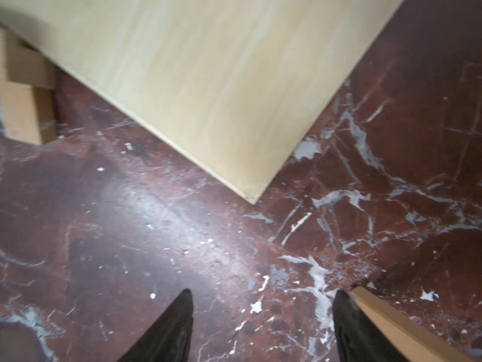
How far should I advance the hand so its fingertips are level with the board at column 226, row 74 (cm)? 7.2 cm.
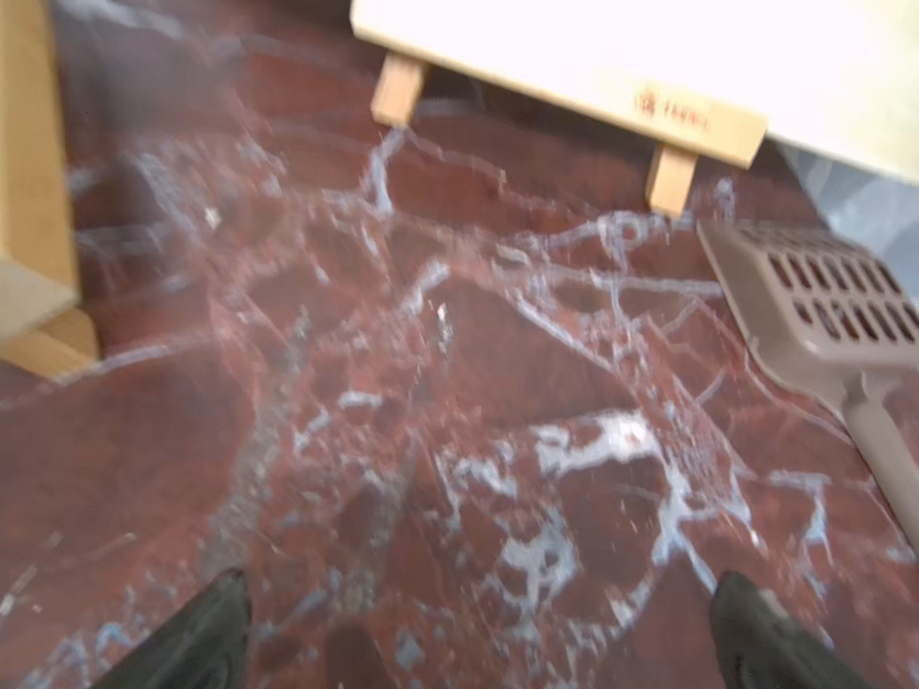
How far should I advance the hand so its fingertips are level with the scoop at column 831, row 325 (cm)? 12.4 cm.
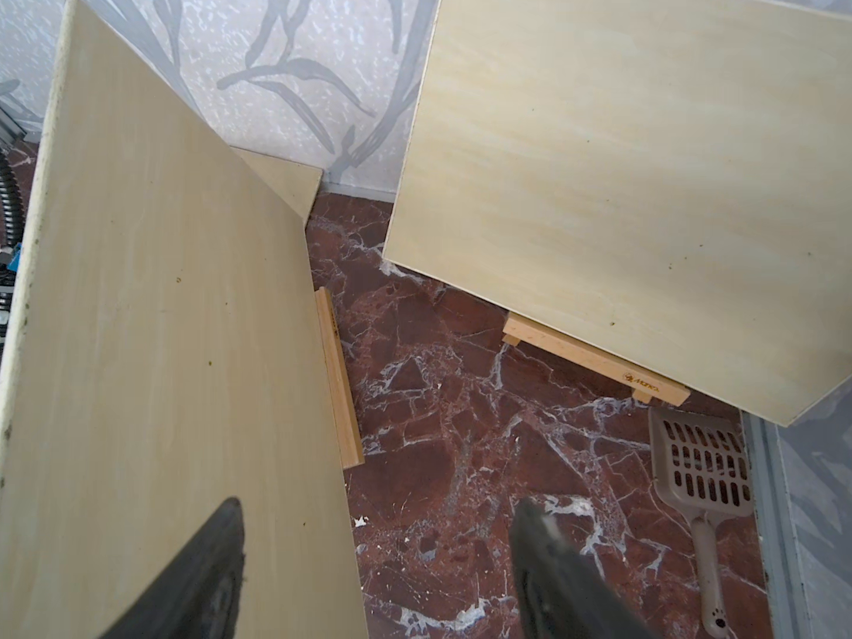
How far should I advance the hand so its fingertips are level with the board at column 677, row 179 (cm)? 28.1 cm.
